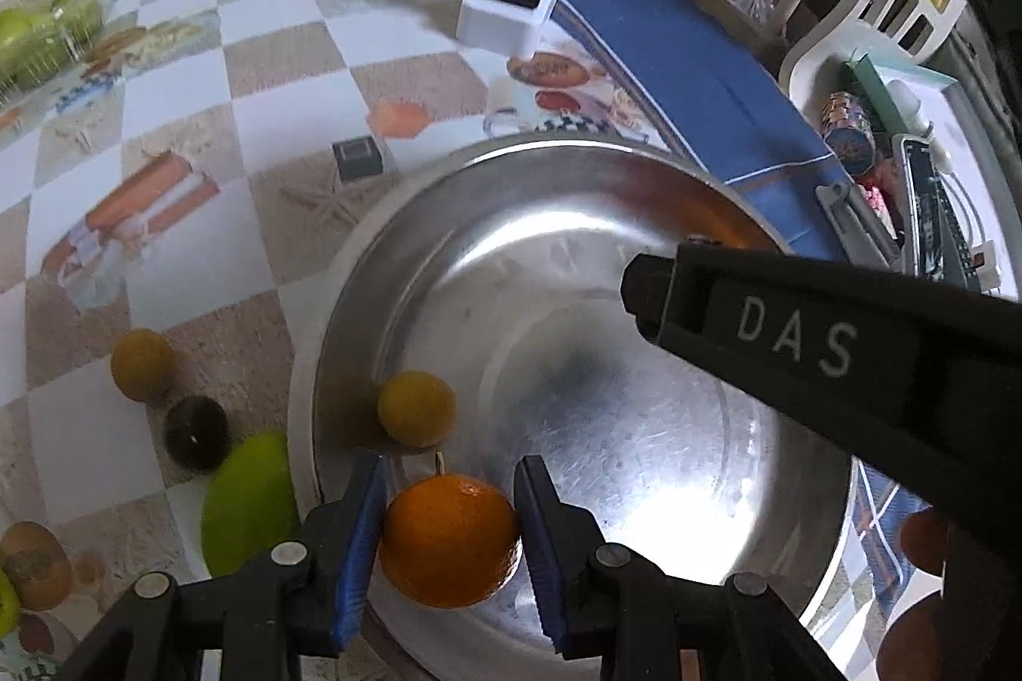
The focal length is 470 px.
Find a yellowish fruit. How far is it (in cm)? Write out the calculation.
Location: (416, 408)
Edges: (416, 371), (416, 451)
Size in pixels = 451 - 371 = 80 px
Real size ≈ 2.7 cm
Distance from the camera = focal length * real size / size in pixels = 470 * 2.7 / 80 = 15.9 cm
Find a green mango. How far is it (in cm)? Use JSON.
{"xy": [252, 512], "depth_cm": 11.8}
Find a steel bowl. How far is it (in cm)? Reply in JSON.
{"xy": [588, 206], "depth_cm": 19.4}
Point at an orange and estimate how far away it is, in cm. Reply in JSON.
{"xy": [448, 540], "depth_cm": 9.8}
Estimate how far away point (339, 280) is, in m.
0.14
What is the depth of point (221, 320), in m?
0.17
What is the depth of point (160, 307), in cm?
16.8
